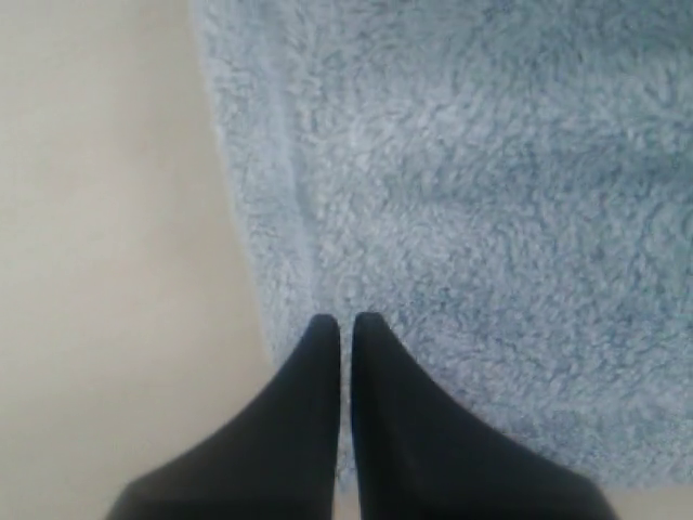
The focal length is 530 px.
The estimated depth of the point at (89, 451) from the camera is 17.9 centimetres.
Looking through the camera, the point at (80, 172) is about 15.7 centimetres away.
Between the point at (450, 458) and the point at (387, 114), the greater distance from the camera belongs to the point at (387, 114).
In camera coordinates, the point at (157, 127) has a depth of 14.8 centimetres.
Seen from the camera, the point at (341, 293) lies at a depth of 14.2 centimetres.
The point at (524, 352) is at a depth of 13.5 centimetres.
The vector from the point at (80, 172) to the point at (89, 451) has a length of 9.3 centimetres.
